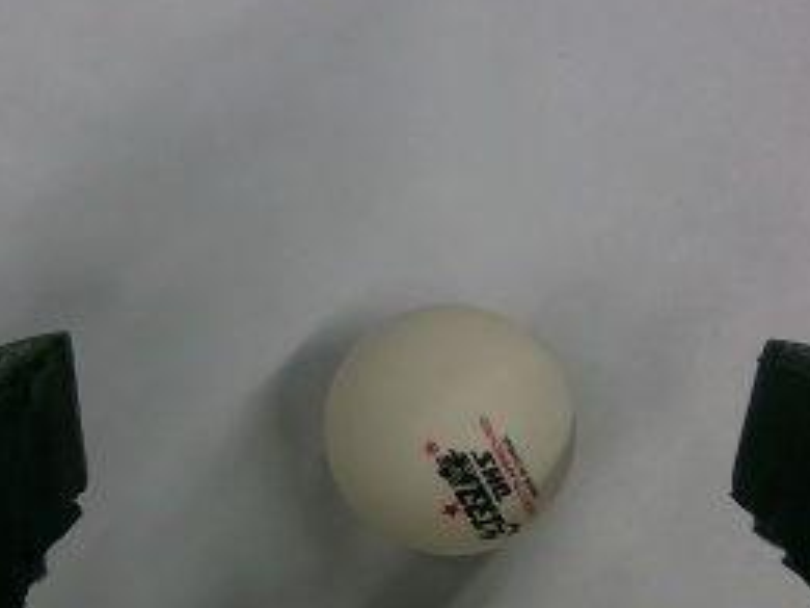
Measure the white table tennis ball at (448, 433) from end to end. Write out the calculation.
True size ≈ 3.6 cm
Opposite edges: (448, 307), (448, 553)
Apparent size = 553 − 307 = 246 px
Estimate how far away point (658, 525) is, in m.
0.128
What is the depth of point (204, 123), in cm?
13.5
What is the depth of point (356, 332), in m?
0.130
